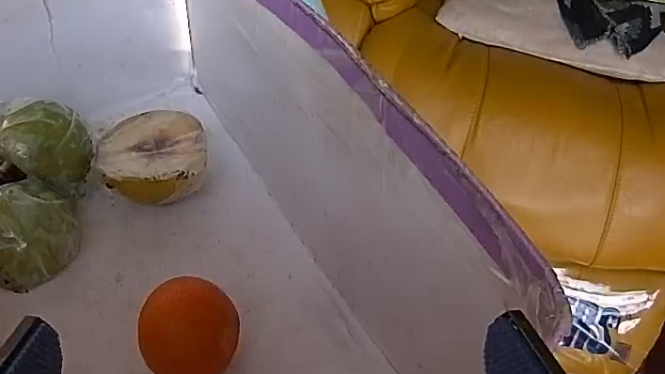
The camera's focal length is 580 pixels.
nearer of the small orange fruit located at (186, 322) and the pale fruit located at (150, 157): the small orange fruit
